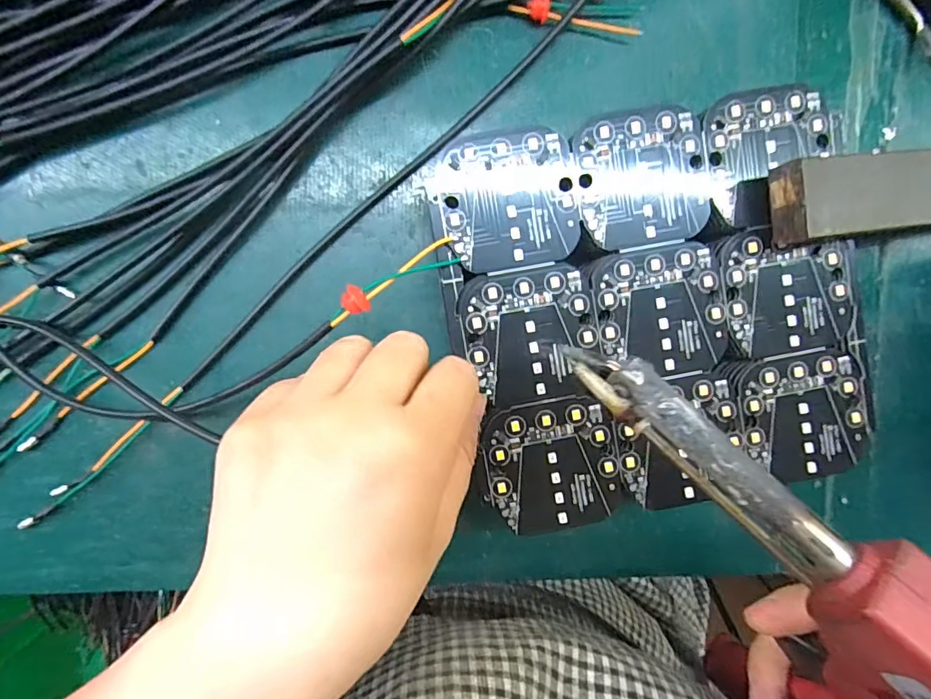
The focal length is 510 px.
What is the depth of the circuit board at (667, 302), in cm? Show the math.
Edge pixels: (595, 310), (725, 310)
Actual size ≈ 5.2 cm
Apparent size = 725 - 595 = 130 px
Depth = focal length * actual size / apparent size = 510 * 5.2 / 130 = 20.4 cm
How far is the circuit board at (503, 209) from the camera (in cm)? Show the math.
Edge pixels: (427, 200), (576, 200)
Actual size ≈ 5.9 cm
Apparent size = 576 - 427 = 149 px
Depth = focal length * actual size / apparent size = 510 * 5.9 / 149 = 20.2 cm
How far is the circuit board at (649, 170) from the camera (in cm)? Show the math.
Edge pixels: (632, 110), (650, 246)
Actual size ≈ 5.4 cm
Apparent size = sqrt((650 - 632)^2 + (246 - 110)^2) = 137 px
Depth = focal length * actual size / apparent size = 510 * 5.4 / 137 = 20.1 cm
